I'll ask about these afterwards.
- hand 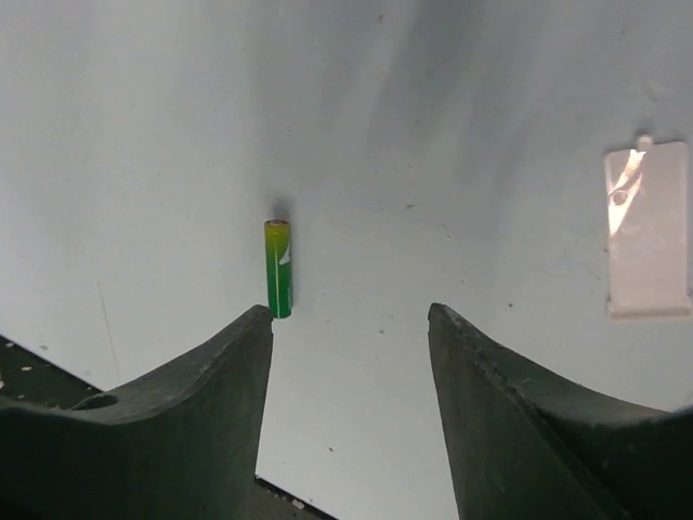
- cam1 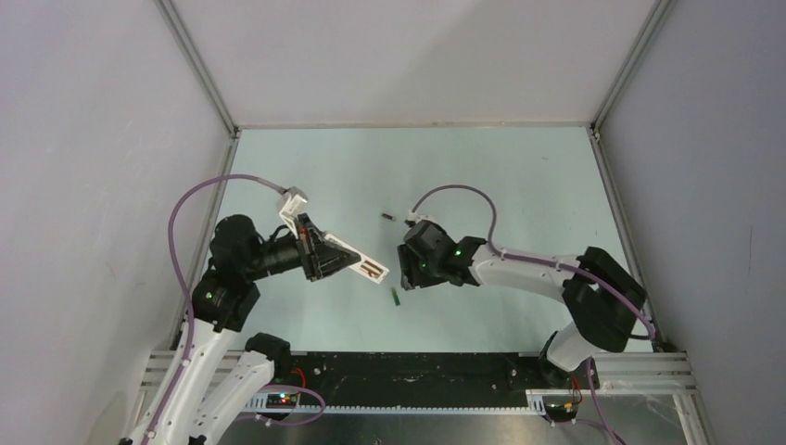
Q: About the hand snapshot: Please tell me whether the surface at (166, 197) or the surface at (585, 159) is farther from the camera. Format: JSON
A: {"estimate": "surface at (166, 197)"}
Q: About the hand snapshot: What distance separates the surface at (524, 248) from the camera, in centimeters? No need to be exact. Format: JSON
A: {"estimate_cm": 17}
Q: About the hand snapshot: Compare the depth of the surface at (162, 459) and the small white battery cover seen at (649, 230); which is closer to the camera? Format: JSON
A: {"estimate": "surface at (162, 459)"}
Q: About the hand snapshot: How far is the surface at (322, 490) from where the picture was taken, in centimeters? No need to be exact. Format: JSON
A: {"estimate_cm": 25}
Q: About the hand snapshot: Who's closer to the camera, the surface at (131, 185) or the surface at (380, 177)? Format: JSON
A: {"estimate": "surface at (380, 177)"}
